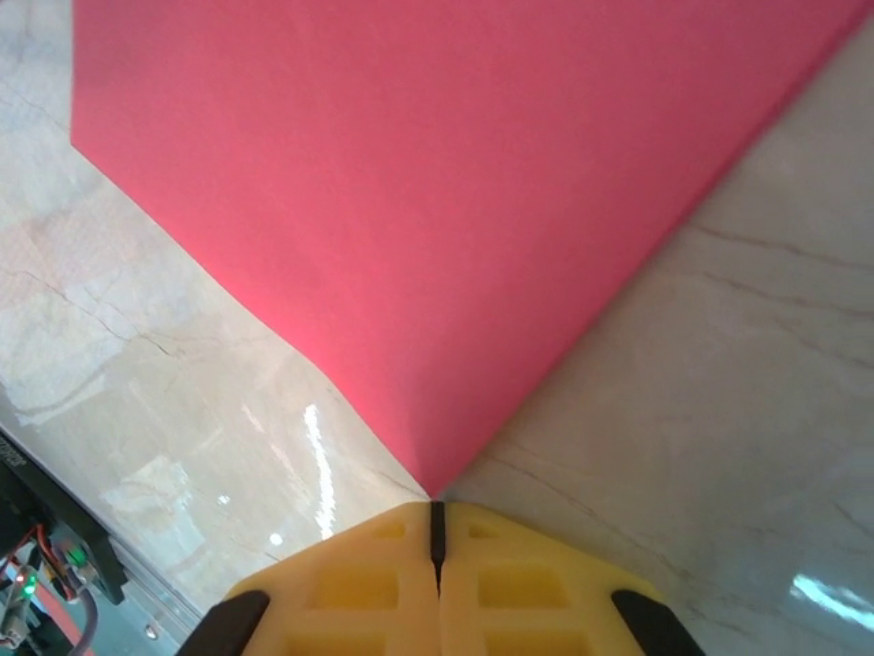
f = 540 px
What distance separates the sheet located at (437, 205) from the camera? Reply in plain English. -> The camera sees the sheet located at (437, 205) at a depth of 6.6 cm.
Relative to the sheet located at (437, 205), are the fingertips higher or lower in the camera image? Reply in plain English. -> In the camera image, the fingertips appear lower than the sheet located at (437, 205).
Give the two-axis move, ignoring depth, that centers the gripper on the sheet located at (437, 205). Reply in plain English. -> The planar move that aligns the end effector with the sheet located at (437, 205) is 0.1 cm to the left and 5.7 cm up.
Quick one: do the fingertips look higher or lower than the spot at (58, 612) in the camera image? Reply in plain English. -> In the camera image, the fingertips appear higher than the spot at (58, 612).
